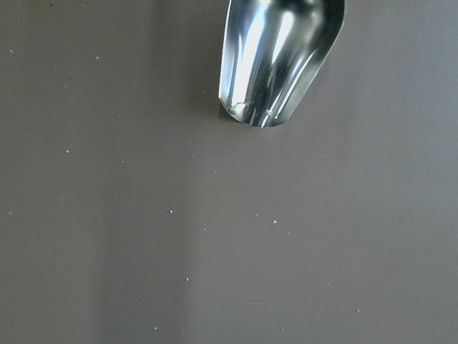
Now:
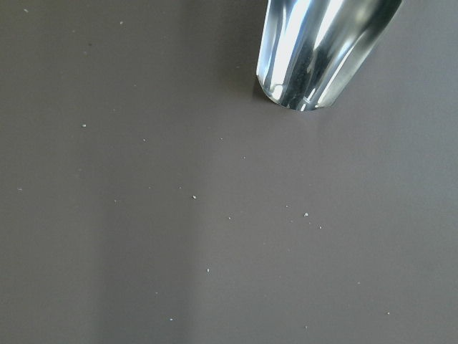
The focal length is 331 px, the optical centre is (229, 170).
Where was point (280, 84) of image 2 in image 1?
[242, 103]
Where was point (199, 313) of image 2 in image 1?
[181, 321]
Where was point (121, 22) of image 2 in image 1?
[97, 57]
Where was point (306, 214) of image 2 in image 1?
[275, 221]
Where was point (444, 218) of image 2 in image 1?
[402, 218]
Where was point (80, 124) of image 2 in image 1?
[64, 150]
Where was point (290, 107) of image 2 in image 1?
[253, 125]
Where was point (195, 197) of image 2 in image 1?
[171, 211]
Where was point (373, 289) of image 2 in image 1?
[342, 289]
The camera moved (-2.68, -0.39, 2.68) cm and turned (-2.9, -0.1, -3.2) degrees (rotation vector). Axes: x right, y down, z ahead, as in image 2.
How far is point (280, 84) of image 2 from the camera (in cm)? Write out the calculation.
Match in image 1: (242, 103)
Lens distortion: small
Corrected for the turn = (242, 103) rotated by (2.9, 0.1, 3.2) degrees = (247, 86)
Parallax in x = 247 - 280 = -33 px
Pixels from centre = 247 - 229 = 18 px
Depth = (focal length * move right - pixels from centre * move ahead) / parallax = (331 * (-2.68) - 18 * 2.68) / (-33) = (-887.08 - 48.24) / (-33) = -935.32 / (-33) = 28.3 cm
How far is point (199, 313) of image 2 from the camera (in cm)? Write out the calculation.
Match in image 1: (181, 321)
Lens distortion: small
Corrected for the turn = (181, 321) rotated by (2.9, 0.1, 3.2) degrees = (175, 298)
Parallax in x = 175 - 199 = -24 px
Pixels from centre = 175 - 229 = -54 px
Depth = (focal length * move right - pixels from centre * move ahead) / parallax = (331 * (-2.68) - (-54) * 2.68) / (-24) = (-887.08 - (-144.72)) / (-24) = -742.36 / (-24) = 30.9 cm
